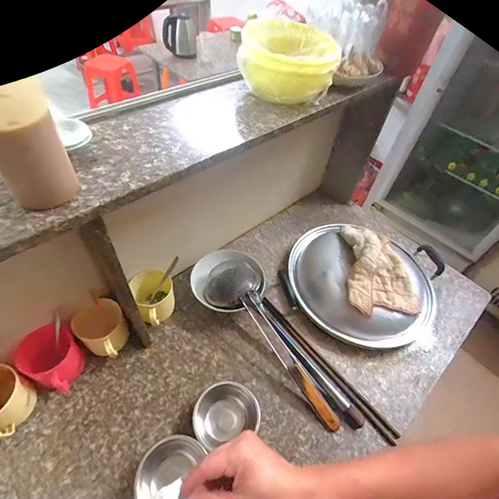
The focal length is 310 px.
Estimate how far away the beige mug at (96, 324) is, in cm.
67.8
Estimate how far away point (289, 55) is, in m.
0.54
